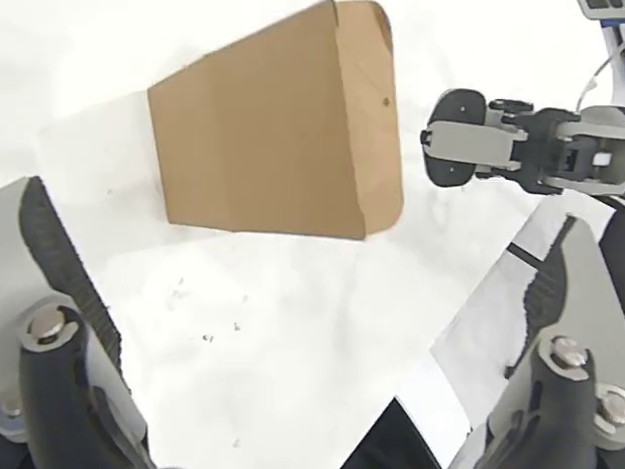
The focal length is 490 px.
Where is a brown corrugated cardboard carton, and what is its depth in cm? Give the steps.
Pixel: (280, 130)
Opposite edges: (266, 28), (281, 231)
Apparent size = √((281 − 266)² + (231 − 28)²) = 204 px
Actual size ≈ 7.9 cm
Depth = focal length × actual size ÷ apparent size = 490 × 7.9 ÷ 204 = 19.0 cm
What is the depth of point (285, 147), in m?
0.186
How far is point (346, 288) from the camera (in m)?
0.368
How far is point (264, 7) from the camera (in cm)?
32.4
